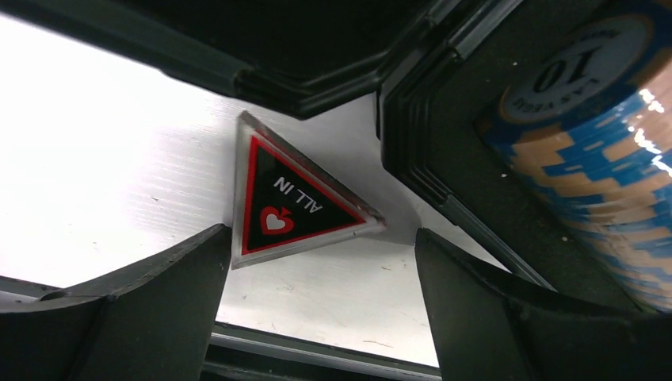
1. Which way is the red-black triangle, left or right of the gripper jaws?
Left.
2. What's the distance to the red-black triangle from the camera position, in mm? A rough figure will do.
139 mm.
